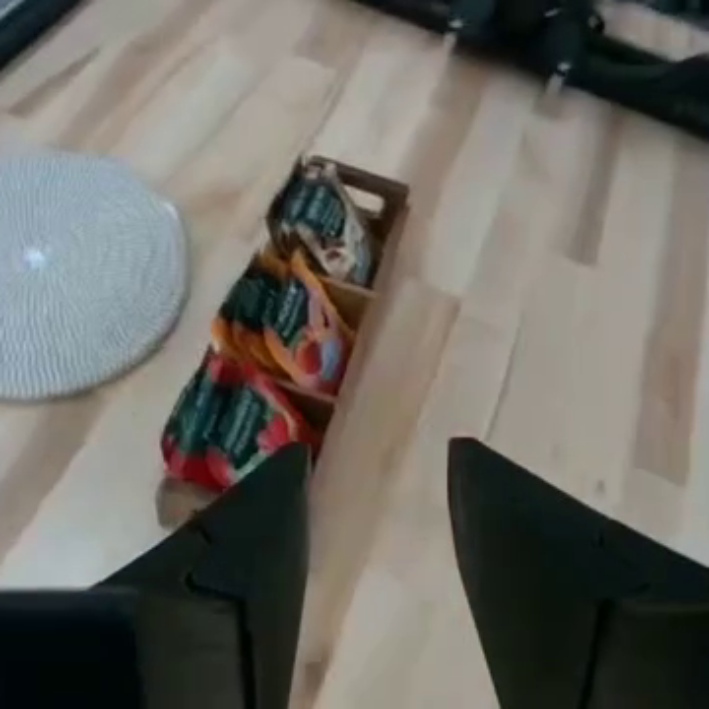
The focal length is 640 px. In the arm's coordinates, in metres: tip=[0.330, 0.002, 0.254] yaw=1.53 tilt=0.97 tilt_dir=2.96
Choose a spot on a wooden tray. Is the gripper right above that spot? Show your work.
Wooden tray: at (381, 195)
Going straight down, the gripper lands at: (250, 685)
Offset right in the image ≈ 0.061 m
Offset up in the image ≈ 0.281 m
Image right, in the arm's axes = (cos(yaw), sin(yaw)) = (cos(1.53), sin(1.53)) = (0.041, 0.999)
Image up, in the arm's axes = (-sin(yaw), cos(yaw)) = (-0.999, 0.041)
Move = offset right × image right + offset up × image up = 0.061 × (0.041, 0.999) + 0.281 × (-0.999, 0.041) = (-0.278, 0.072) m
Goal = tip + move = (0.330, 0.002) + (-0.278, 0.072) = (0.052, 0.074) m
Length of the move = √((-0.278)² + 0.072²) = 0.287 m
Lined up (within 0.02 m)? 0.287 ≥ 0.02, so no
